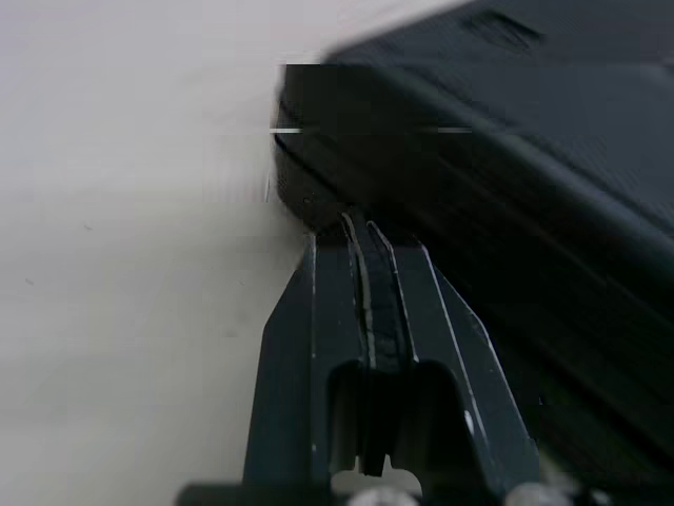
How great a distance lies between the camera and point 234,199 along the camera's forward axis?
131mm

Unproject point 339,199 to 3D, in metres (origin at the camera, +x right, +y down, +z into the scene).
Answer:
(0.000, -0.014, 0.108)

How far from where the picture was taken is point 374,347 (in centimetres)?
5.7

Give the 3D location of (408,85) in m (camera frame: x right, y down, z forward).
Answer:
(0.014, -0.033, 0.081)

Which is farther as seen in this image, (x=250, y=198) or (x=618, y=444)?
(x=250, y=198)

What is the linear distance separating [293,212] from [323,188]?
0.020 meters

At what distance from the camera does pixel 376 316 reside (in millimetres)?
60

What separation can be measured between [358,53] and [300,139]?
27mm

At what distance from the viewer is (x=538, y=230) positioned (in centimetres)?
6.8

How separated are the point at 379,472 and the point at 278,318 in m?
0.029

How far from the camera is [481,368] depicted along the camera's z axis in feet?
0.184

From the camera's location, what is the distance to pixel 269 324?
60 millimetres

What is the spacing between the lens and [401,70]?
86 mm

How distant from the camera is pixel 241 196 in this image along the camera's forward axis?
0.132 m

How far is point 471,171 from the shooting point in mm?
73

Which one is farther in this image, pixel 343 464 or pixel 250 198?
pixel 250 198

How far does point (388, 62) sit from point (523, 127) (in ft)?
0.105

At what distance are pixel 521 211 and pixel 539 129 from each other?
18mm

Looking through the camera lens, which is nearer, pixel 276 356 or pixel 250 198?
pixel 276 356

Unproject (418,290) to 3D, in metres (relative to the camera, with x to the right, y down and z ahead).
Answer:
(0.012, 0.006, 0.063)
